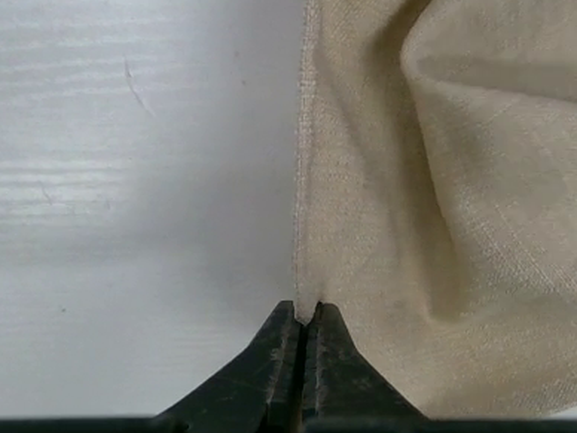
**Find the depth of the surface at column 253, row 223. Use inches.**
Around 7.6 in.

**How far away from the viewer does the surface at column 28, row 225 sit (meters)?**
Around 0.187 m.

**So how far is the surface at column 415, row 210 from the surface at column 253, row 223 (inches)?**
Around 2.1 in.

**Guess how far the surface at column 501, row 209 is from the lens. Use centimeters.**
Around 17.0 cm.

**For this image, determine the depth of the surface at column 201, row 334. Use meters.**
Around 0.206 m.

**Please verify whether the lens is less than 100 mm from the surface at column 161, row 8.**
No.

